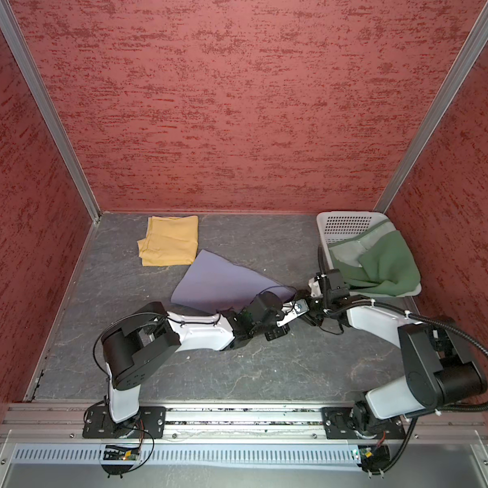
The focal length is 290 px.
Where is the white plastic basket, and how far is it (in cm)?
(332, 226), 114.4 cm
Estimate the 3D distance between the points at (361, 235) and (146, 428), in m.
0.980
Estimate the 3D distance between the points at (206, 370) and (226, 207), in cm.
67.5
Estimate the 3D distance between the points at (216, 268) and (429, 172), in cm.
79.0
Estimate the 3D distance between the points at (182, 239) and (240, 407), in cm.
60.6
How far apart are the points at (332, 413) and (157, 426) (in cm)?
45.1
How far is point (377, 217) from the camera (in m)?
1.115
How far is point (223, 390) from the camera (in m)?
0.807
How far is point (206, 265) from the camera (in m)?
1.064
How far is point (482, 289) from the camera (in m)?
0.772
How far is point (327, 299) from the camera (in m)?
0.742
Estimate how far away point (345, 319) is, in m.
0.678
